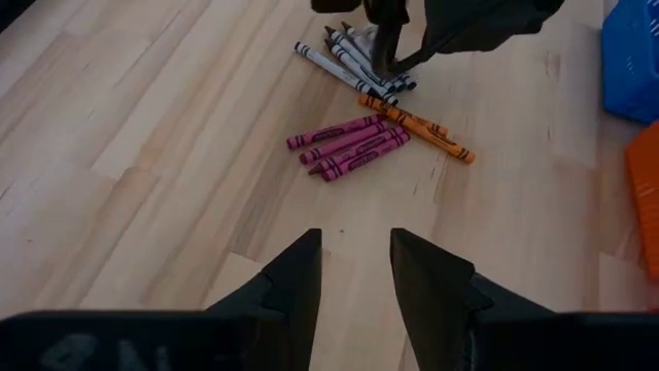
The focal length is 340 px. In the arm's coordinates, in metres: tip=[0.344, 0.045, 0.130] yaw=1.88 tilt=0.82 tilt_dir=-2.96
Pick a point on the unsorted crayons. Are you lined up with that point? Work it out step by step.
Unsorted crayons: at (377, 104)
Where the gripper would land if lowered vertically: (322, 303)
Gap right in the image ≈ 0.044 m
Gap up in the image ≈ 0.162 m
Image right, in the arm's axes = (cos(yaw), sin(yaw)) = (cos(1.88), sin(1.88)) = (-0.304, 0.953)
Image up, in the arm's axes = (-sin(yaw), cos(yaw)) = (-0.953, -0.304)
Move = gap right × image right + gap up × image up = 0.044 × (-0.304, 0.953) + 0.162 × (-0.953, -0.304) = (-0.168, -0.007) m
Target = tip + move = (0.344, 0.045) + (-0.168, -0.007) = (0.176, 0.038) m
Distance to move = √((-0.168)² + (-0.007)²) = 0.168 m
Lined up (within 0.02 m)? 0.168 ≥ 0.02, so no
